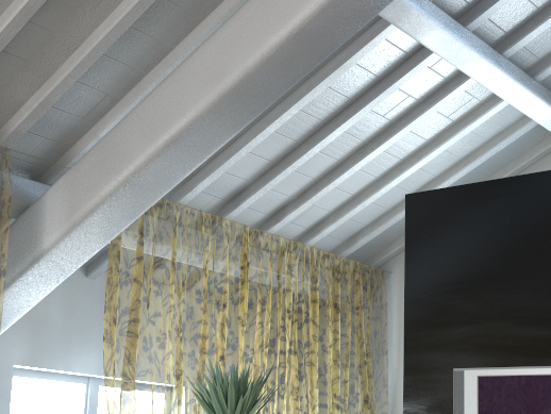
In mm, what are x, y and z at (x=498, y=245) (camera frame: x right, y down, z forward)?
(1124, 199, 4889)

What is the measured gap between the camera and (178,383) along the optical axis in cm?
1622

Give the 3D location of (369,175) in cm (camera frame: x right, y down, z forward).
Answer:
(61, -20, 623)

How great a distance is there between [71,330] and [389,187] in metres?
2.27

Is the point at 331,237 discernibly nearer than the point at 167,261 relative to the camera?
Yes

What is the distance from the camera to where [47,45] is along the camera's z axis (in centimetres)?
431

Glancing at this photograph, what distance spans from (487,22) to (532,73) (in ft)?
2.18

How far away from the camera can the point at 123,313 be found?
11.3 metres

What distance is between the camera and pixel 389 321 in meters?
7.13

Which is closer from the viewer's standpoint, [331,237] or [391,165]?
[391,165]

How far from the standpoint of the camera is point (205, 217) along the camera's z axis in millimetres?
11662

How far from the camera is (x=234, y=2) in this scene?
4428 mm

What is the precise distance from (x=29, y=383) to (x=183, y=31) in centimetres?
250

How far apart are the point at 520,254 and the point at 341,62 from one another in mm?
1350

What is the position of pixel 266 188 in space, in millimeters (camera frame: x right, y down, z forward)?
(-58, -109, 5831)

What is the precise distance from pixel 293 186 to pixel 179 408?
10.2m

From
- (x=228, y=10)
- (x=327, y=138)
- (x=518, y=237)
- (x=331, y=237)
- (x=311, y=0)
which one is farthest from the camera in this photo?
(x=331, y=237)

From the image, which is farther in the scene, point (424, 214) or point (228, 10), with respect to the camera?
point (424, 214)

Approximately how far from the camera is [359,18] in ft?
13.1

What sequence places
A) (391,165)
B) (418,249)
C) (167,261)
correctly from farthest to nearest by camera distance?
(167,261) > (391,165) > (418,249)

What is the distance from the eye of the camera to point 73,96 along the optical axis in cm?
465

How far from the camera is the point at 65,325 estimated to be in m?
5.81

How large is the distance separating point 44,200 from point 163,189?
2.14ft
